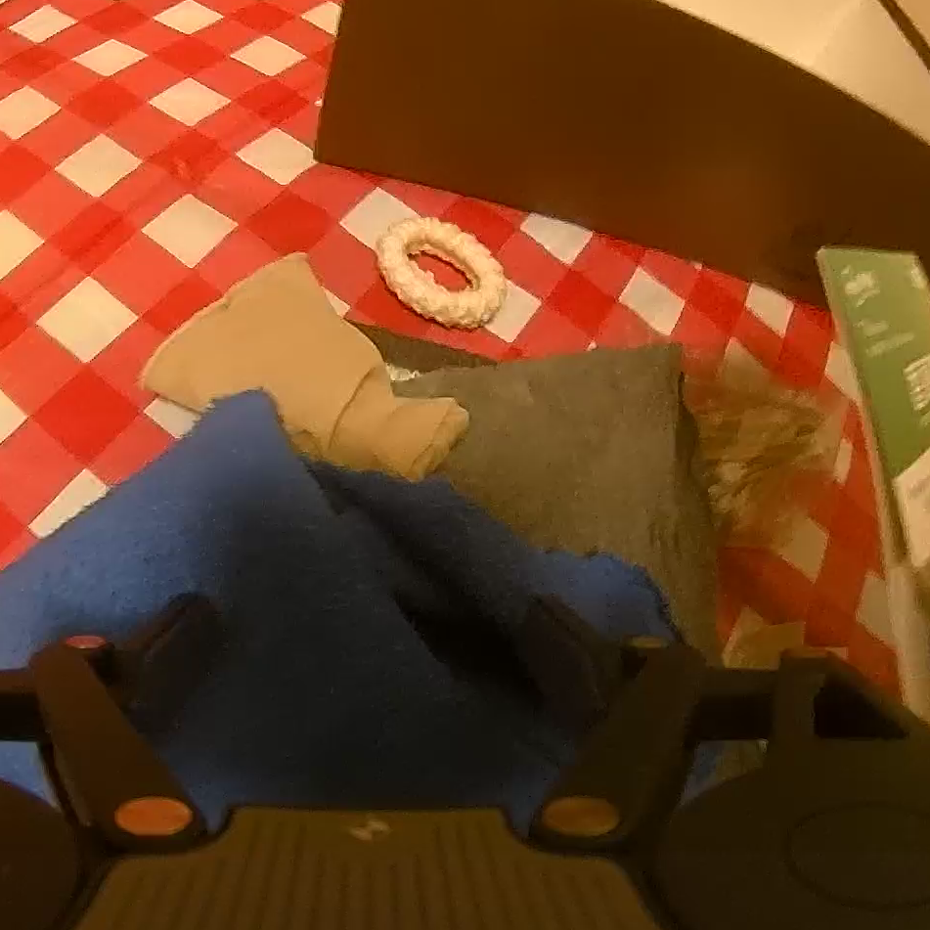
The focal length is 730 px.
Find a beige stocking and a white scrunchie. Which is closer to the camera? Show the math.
Beige stocking: at (310, 370), depth ≈ 20.6 cm
White scrunchie: at (442, 272), depth ≈ 27.9 cm
Compare the depths: 20.6 < 27.9
Answer: beige stocking
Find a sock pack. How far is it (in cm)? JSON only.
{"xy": [907, 370], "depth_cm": 13.9}
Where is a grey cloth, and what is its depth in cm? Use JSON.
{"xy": [584, 438], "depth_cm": 22.9}
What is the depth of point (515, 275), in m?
0.288
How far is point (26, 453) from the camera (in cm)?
21.7
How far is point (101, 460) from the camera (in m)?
0.222
